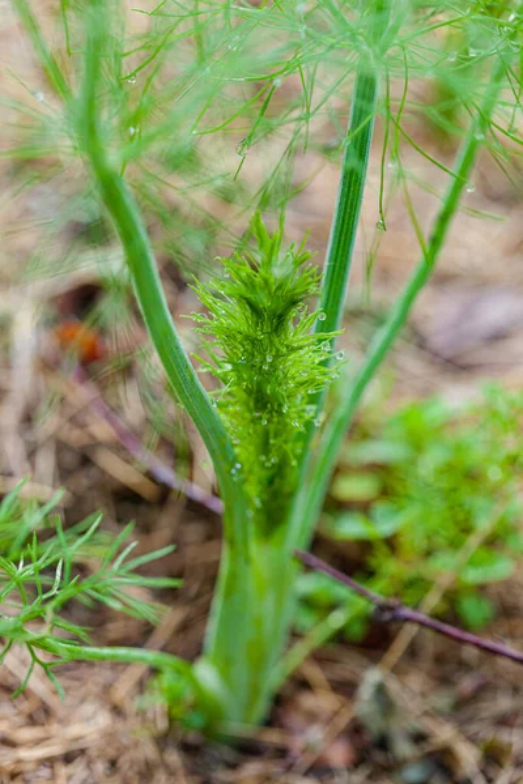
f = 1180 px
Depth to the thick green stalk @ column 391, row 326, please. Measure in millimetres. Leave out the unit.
309
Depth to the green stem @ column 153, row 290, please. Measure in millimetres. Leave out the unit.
250
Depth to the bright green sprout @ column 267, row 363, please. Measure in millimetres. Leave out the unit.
262
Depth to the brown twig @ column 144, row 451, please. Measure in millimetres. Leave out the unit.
367
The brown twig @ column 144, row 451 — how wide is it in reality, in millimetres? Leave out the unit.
5
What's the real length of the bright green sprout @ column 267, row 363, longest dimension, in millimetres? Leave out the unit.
69
